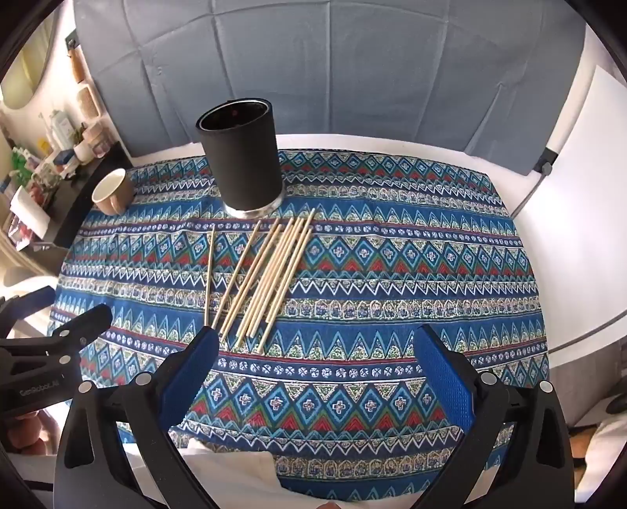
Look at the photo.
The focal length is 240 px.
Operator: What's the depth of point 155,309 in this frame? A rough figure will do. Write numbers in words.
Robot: twenty-nine centimetres
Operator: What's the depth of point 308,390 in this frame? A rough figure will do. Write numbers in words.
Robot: twenty-four centimetres
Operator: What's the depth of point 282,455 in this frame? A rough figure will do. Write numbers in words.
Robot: twenty centimetres
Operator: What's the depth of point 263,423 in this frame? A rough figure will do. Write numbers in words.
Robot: twenty-two centimetres
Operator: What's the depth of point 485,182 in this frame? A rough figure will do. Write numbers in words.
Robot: forty-four centimetres
